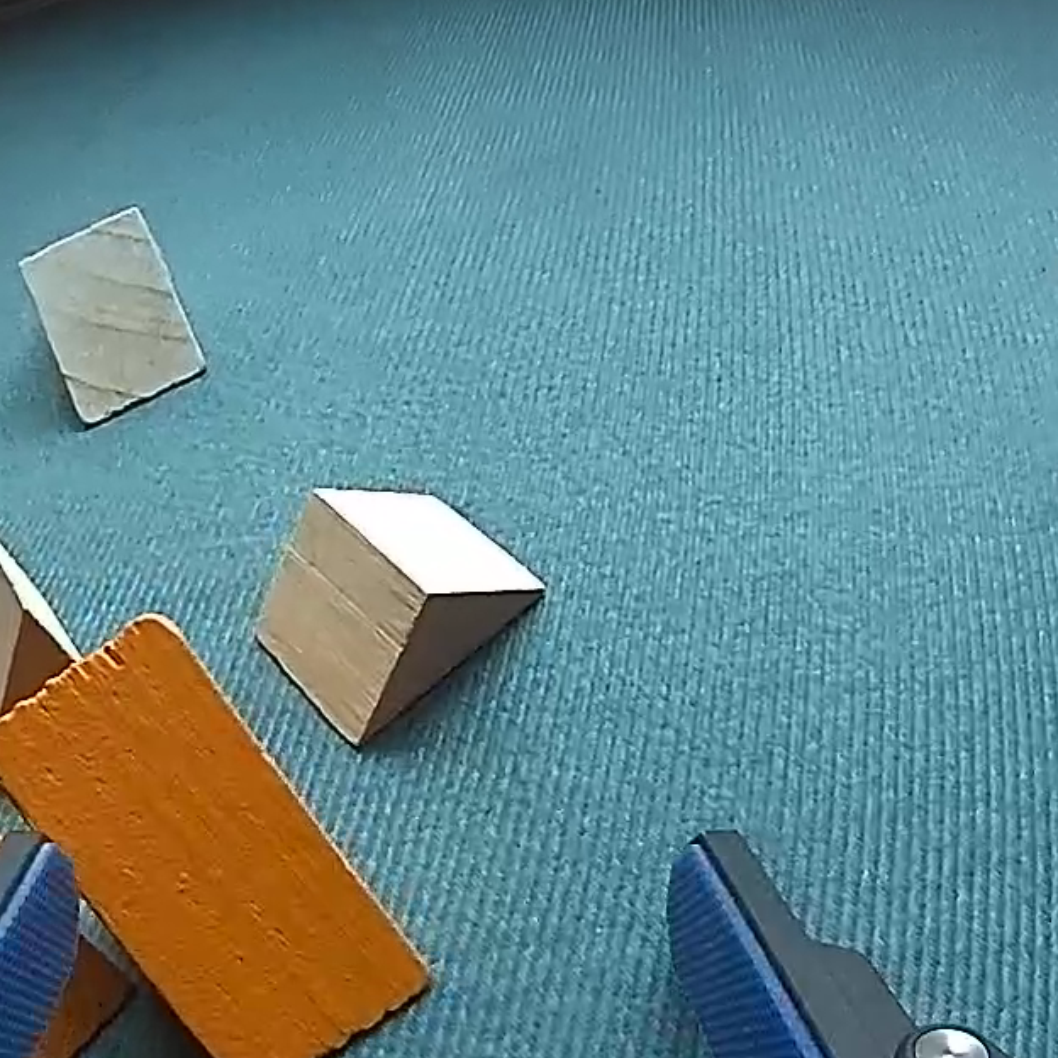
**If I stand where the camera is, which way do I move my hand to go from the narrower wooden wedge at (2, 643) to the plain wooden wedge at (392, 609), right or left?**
right

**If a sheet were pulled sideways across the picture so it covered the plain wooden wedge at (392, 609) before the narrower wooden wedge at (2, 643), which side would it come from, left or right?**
right

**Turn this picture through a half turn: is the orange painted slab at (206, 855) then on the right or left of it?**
right

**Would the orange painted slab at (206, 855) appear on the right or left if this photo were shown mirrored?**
right

